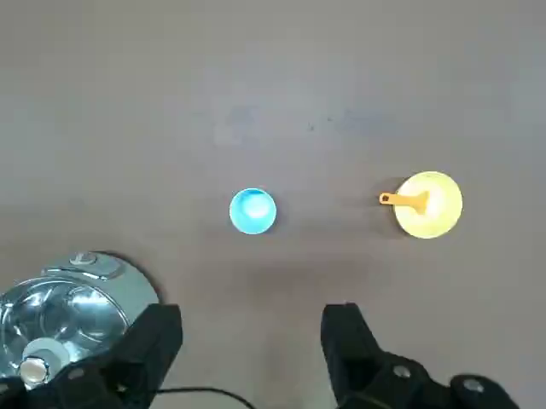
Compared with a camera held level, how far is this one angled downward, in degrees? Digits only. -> 82
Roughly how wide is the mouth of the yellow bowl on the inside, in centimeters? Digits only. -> 10.7
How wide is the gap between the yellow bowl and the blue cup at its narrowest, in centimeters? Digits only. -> 21.5
